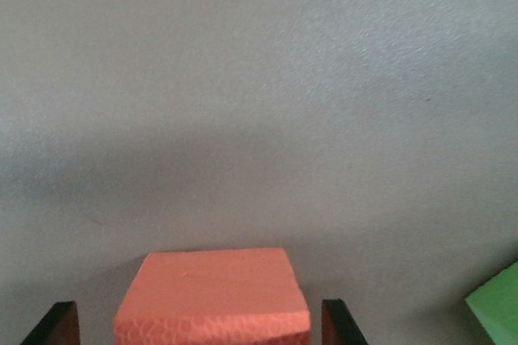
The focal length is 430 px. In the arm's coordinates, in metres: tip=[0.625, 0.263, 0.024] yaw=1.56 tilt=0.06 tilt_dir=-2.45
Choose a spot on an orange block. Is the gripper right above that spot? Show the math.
Orange block: pixel (212, 324)
Where the gripper would land: (201, 307)
Error right in the picture ~ 0.007 m
Error up in the picture ~ 0.012 m (measured parallel to the ground, though from here the point appears below the landing spot)
Picture right, in the arm's axes = (cos(yaw), sin(yaw)) = (cos(1.56), sin(1.56)) = (0.011, 1.000)
Picture up, in the arm's axes = (-sin(yaw), cos(yaw)) = (-1.000, 0.011)
Move = error right * picture right + error up * picture up = 0.007 * (0.011, 1.000) + 0.012 * (-1.000, 0.011) = (-0.012, 0.007) m
New position = tip + move = (0.625, 0.263) + (-0.012, 0.007) = (0.613, 0.270) m
Distance to move = sqrt((-0.012)**2 + 0.007**2) = 0.014 m
Lined up (within 0.02 m)? 0.014 < 0.02, so yes
